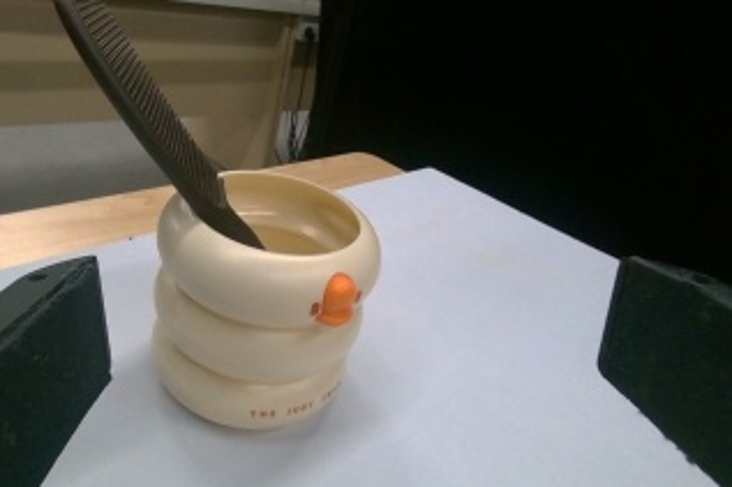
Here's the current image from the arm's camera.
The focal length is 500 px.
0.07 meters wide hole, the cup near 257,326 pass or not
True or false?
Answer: False.
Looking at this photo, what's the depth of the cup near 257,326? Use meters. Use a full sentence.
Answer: The z-distance from the camera to the cup near 257,326 is 0.209 meters.
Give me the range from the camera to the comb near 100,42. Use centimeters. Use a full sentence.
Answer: Looking through the camera, the comb near 100,42 is about 17.2 centimeters away.
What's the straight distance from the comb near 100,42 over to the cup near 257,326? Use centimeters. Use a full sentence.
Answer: The actual distance between the comb near 100,42 and the cup near 257,326 is close to 12.0 centimeters.
